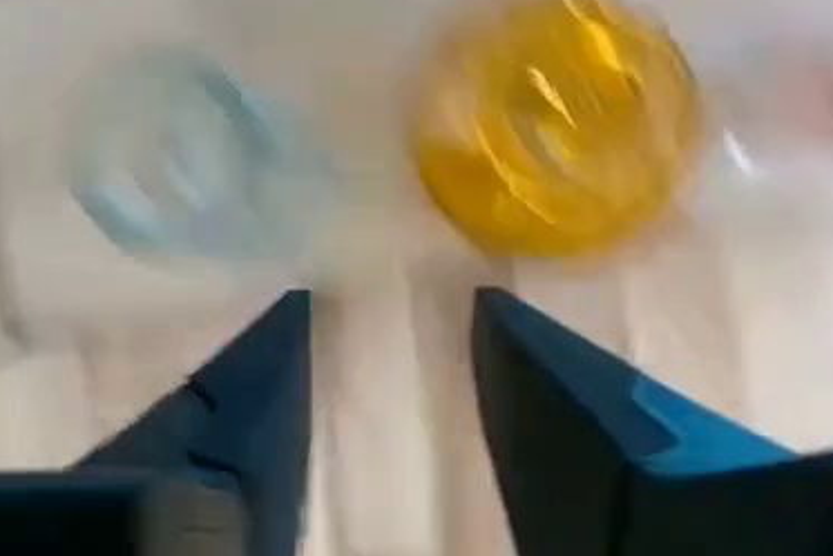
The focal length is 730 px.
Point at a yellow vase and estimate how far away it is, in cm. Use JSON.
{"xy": [559, 97], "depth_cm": 16.5}
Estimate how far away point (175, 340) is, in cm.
30.6
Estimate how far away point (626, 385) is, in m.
0.07
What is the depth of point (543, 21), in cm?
16.8
